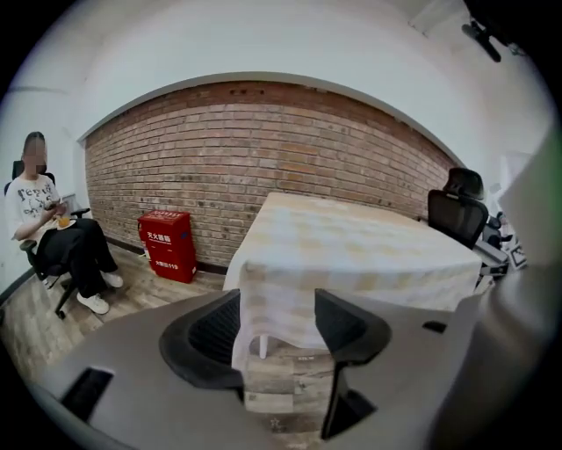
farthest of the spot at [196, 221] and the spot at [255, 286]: The spot at [196, 221]
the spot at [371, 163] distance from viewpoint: 81 cm
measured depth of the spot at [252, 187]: 86 cm
